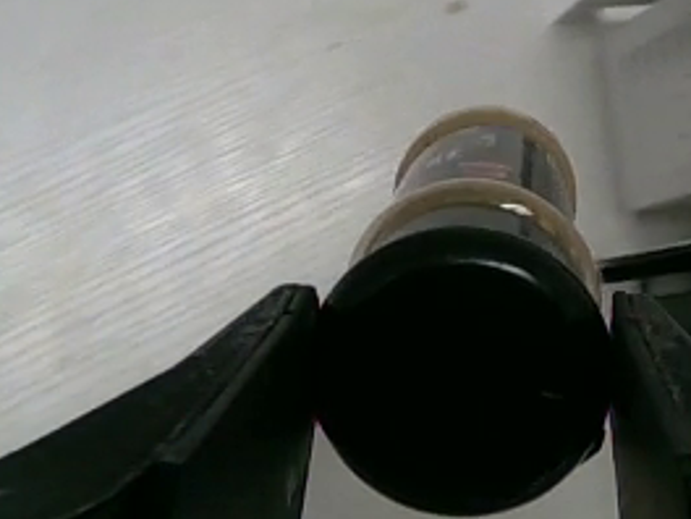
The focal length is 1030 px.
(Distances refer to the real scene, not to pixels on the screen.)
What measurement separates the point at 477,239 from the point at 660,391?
0.131 feet

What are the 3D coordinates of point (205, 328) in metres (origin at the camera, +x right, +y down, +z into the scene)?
(-0.053, 0.026, 0.414)

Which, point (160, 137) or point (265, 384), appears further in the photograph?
point (160, 137)

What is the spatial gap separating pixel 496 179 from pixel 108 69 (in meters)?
0.266

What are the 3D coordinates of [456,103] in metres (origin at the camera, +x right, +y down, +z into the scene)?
(0.048, -0.067, 0.435)

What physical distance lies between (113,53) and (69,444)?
343mm

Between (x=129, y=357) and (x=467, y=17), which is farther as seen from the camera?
(x=467, y=17)

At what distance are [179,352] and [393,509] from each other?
0.344 ft

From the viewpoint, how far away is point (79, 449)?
9.3 centimetres

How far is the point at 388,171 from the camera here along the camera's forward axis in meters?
0.429

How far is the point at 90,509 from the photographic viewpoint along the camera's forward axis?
7.5cm

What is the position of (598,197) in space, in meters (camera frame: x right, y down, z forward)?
(0.110, -0.027, 0.439)

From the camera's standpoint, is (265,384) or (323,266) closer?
(265,384)

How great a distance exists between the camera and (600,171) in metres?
0.440

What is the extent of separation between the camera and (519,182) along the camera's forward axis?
0.189m

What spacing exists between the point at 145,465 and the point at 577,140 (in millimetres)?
379

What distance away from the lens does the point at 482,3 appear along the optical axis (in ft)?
1.447

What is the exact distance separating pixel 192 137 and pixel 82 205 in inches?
1.92

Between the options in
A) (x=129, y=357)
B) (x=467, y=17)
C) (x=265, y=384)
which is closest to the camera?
(x=265, y=384)

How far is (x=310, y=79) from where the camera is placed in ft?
1.402

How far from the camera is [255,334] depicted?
4.99 inches

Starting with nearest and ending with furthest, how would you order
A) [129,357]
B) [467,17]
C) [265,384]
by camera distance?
[265,384], [129,357], [467,17]

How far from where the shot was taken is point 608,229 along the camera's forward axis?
43.8cm
